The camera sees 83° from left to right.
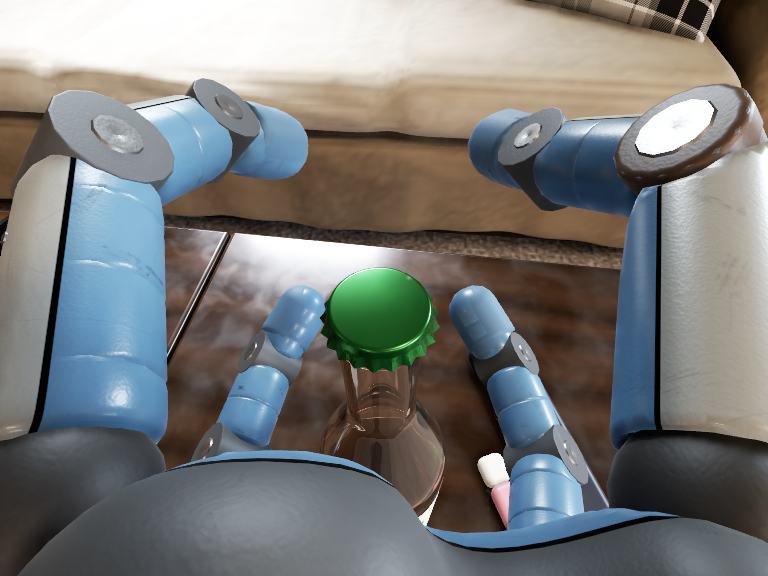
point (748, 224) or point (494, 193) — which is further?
point (494, 193)

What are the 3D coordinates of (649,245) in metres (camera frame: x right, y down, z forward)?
(0.041, -0.007, 0.068)

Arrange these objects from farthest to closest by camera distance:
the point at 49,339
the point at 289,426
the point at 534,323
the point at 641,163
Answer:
the point at 534,323, the point at 289,426, the point at 641,163, the point at 49,339

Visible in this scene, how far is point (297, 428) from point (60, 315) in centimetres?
29.0

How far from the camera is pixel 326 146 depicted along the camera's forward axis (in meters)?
0.84

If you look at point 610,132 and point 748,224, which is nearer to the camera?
point 748,224

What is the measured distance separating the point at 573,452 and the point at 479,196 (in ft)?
2.62

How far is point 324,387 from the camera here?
0.35 m

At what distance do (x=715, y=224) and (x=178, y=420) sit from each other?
355mm

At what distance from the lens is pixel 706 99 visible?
76 millimetres

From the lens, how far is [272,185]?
93.1 cm

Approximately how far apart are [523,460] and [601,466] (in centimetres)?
20.2

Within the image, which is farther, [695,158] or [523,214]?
[523,214]

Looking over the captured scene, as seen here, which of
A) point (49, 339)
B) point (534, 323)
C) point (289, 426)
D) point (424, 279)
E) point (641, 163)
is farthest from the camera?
point (424, 279)

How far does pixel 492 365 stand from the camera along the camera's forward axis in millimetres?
179

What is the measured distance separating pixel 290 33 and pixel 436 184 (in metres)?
0.39

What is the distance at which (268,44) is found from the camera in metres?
0.78

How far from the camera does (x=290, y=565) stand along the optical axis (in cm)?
2.8

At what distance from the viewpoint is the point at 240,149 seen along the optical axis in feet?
0.39

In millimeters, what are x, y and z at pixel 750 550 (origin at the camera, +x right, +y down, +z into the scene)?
(33, 24, 40)

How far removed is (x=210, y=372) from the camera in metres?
0.36

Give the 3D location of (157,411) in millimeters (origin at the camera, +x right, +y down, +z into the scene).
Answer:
(-31, 17, 61)

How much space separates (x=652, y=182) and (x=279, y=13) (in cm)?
98.7
